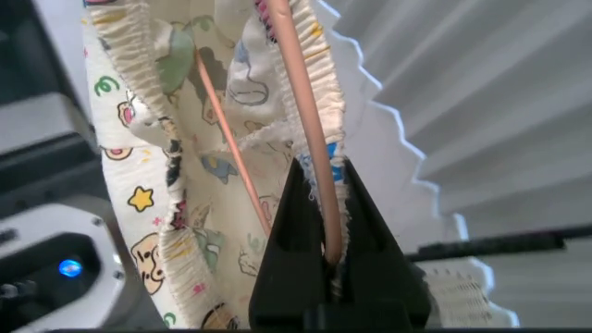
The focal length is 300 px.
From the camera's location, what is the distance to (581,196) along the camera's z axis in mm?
906

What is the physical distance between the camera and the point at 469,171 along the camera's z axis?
3.835 ft

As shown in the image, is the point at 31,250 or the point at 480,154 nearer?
the point at 31,250

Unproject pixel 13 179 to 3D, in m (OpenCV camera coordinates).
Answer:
(-0.306, 0.017, 0.324)

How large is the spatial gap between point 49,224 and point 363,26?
1.43m

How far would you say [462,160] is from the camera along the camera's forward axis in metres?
1.15

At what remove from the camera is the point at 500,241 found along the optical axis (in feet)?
1.71

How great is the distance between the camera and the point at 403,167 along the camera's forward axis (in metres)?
1.35

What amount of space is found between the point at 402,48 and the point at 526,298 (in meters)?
1.10

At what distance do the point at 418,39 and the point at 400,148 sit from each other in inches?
18.39

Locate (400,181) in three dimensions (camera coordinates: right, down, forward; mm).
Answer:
(471, 74, 1317)

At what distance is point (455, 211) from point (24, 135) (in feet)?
4.48

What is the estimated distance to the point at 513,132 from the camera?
3.216 feet

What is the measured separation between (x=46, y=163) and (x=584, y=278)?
1.43 metres

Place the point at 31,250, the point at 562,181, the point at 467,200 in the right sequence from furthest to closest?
the point at 467,200 → the point at 562,181 → the point at 31,250

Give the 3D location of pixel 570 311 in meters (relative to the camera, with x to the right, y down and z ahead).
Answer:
(0.956, 0.507, 1.016)

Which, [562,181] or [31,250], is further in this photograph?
[562,181]

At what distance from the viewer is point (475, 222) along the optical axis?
124.7cm

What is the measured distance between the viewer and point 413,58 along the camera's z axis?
4.036 ft

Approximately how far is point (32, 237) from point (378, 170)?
1.18 meters

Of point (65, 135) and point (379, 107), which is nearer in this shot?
point (65, 135)

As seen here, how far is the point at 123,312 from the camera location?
30.7cm

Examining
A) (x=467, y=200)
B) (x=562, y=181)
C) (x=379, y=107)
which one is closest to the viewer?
(x=562, y=181)
